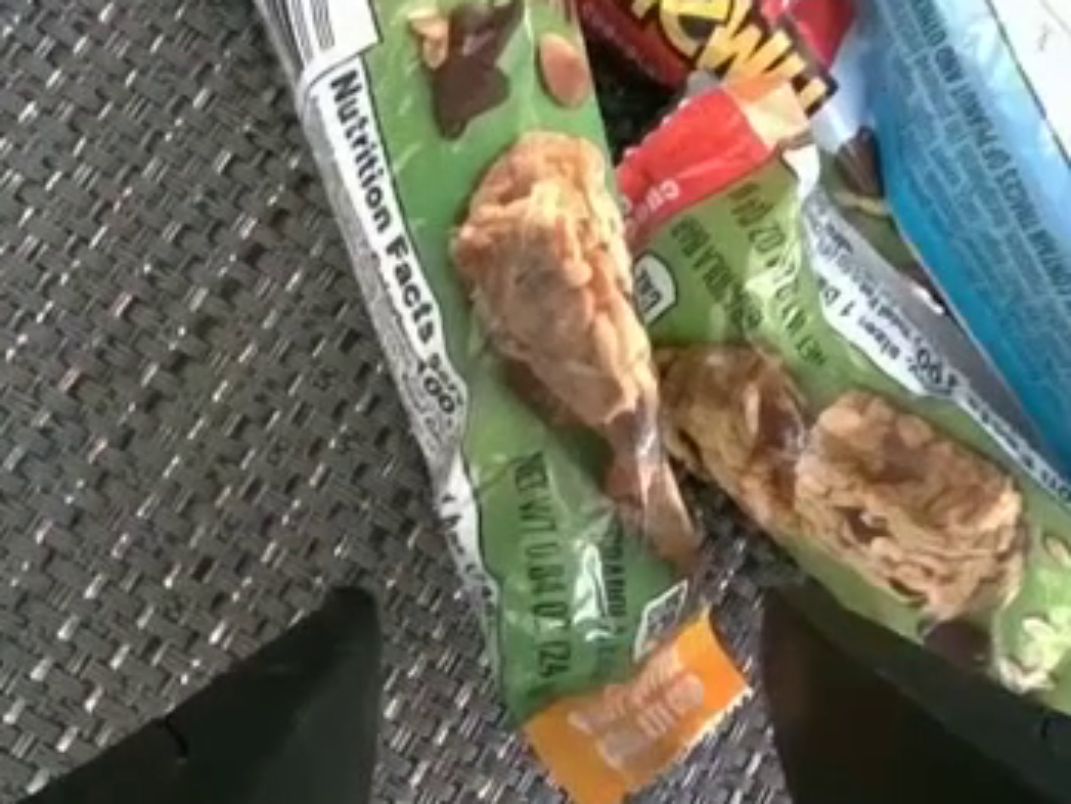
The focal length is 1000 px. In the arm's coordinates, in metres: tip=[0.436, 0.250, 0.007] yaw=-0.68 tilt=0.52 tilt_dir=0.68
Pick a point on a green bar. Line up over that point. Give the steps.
Green bar: pixel (507, 357)
Spot straight below the gripper: (596, 637)
Gap right in the picture ≈ -0.012 m
Gap up in the picture ≈ 0.026 m
Picture right, in the arm's axes = (cos(yaw), sin(yaw)) = (cos(-0.68), sin(-0.68)) = (0.778, -0.629)
Picture up, in the arm's axes = (-sin(yaw), cos(yaw)) = (0.629, 0.778)
Move = gap right × picture right + gap up × picture up = -0.012 × (0.778, -0.629) + 0.026 × (0.629, 0.778) = (0.007, 0.028) m
Goal = tip + move = (0.436, 0.250) + (0.007, 0.028) = (0.443, 0.278) m
Distance to move = √(0.007² + 0.028²) = 0.029 m
Lined up already (within 0.02 m)? 0.029 ≥ 0.02, so no
